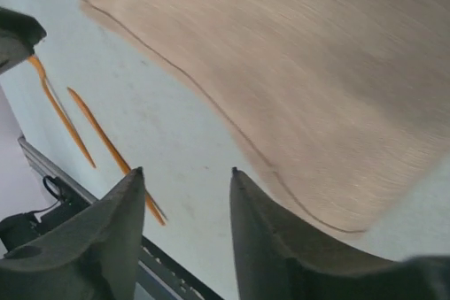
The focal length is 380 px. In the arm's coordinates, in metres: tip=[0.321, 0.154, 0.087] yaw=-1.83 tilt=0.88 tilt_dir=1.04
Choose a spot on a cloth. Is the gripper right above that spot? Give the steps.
Cloth: pixel (353, 29)
Going straight down, the gripper lands at: (294, 108)
Error right in the picture ~ 0.018 m
Error up in the picture ~ 0.047 m
Picture right, in the arm's axes = (cos(yaw), sin(yaw)) = (cos(-1.83), sin(-1.83)) = (-0.256, -0.967)
Picture up, in the arm's axes = (-sin(yaw), cos(yaw)) = (0.967, -0.256)
Move = error right * picture right + error up * picture up = 0.018 * (-0.256, -0.967) + 0.047 * (0.967, -0.256) = (0.041, -0.029) m
New position = tip + move = (0.321, 0.154) + (0.041, -0.029) = (0.362, 0.125) m
Distance to move = sqrt(0.041**2 + (-0.029)**2) = 0.050 m
Lined up (within 0.02 m)? 0.050 >= 0.02, so no
